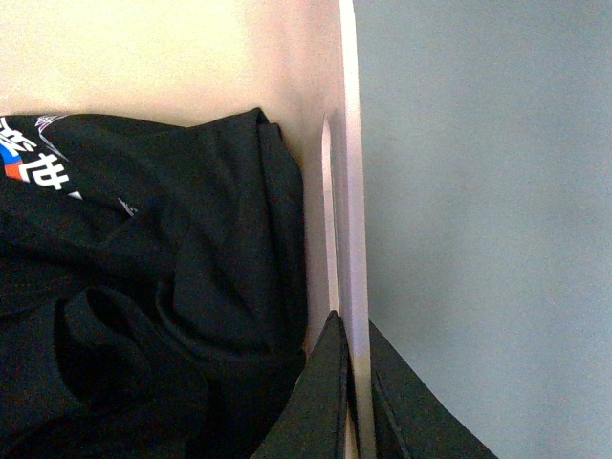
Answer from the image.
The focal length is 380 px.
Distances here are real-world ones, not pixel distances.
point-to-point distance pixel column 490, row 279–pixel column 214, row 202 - 26.8cm
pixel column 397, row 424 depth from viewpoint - 6.4cm
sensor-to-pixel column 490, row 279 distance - 35.1cm
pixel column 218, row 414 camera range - 22.5cm
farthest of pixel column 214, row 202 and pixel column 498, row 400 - Pixel column 498, row 400
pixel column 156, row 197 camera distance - 23.4cm
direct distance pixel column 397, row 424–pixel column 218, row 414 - 18.9cm
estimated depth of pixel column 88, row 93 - 23.8cm
